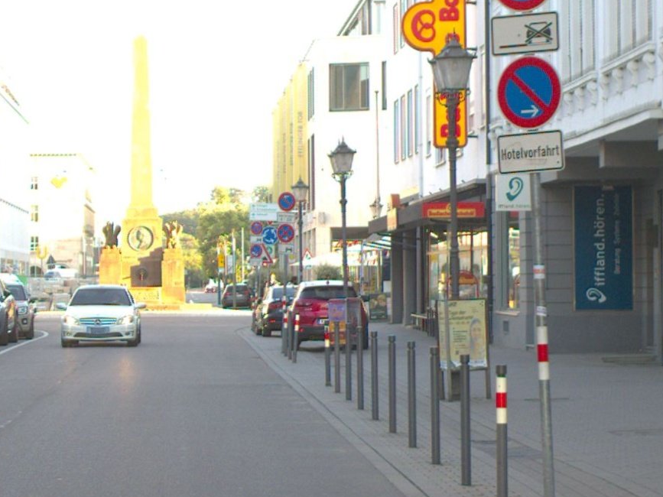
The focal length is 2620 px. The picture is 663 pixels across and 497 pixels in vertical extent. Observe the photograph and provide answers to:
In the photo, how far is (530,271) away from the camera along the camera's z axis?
58471mm

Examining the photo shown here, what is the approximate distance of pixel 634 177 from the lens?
2007 inches

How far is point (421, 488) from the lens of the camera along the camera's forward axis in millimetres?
19127

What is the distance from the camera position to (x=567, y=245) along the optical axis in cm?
5114

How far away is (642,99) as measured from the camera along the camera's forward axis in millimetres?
41608

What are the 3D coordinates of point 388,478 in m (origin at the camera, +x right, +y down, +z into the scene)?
(0.44, 1.74, 20.00)

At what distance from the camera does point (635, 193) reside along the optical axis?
5124cm

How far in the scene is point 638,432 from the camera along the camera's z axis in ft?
84.4

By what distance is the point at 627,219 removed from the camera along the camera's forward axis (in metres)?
51.2

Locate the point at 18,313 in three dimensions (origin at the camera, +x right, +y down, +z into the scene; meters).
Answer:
(-7.43, 1.54, 62.01)

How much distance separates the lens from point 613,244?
168 ft

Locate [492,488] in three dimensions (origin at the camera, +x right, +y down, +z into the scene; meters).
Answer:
(1.17, 1.75, 19.19)
